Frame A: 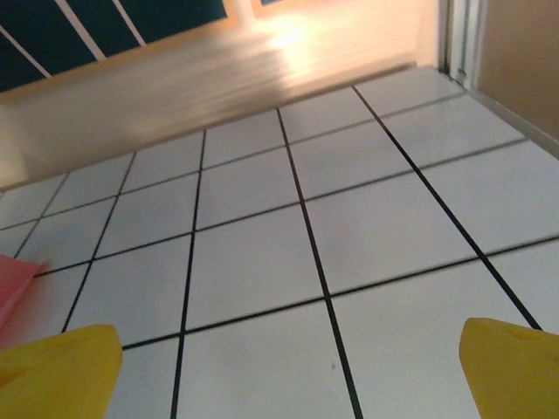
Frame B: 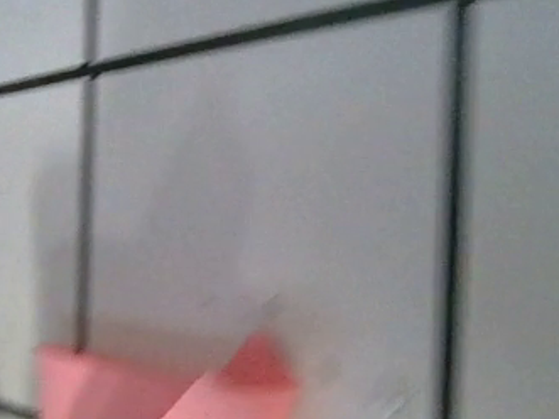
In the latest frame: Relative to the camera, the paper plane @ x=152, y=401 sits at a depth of 6.2 inches.
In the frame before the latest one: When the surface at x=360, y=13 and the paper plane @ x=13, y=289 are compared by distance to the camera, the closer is the paper plane @ x=13, y=289.
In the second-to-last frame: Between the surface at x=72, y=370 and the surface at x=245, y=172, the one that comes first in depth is the surface at x=72, y=370.
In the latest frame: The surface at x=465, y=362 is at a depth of 4.7 inches.
